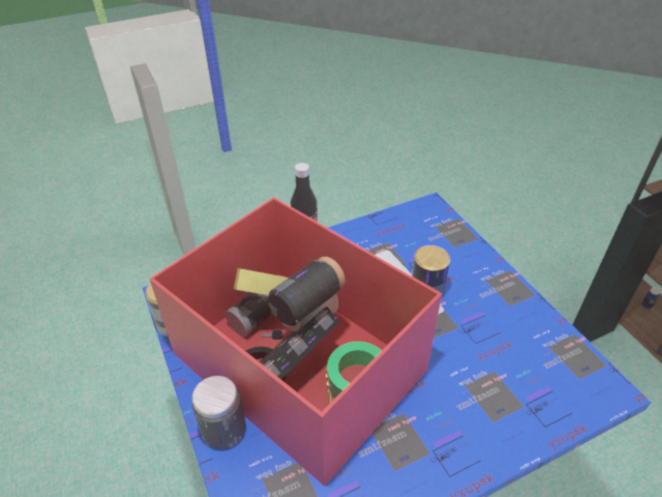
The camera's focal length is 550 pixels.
- Find the depth of the box seen at (x=299, y=343).
- 0.977m.
- Depth estimate for the block seen at (x=257, y=282), please.
- 1.020m.
- I'd like to know the distance between the point at (x=188, y=337) and the bottle seen at (x=248, y=314).
- 0.153m.
- Give the 3D distance separating the can seen at (x=431, y=266) and the point at (x=88, y=388).
- 1.491m.
- please estimate depth for the bottle seen at (x=248, y=314)
- 1.100m.
- depth from camera for the point at (x=88, y=388)
- 2.022m.
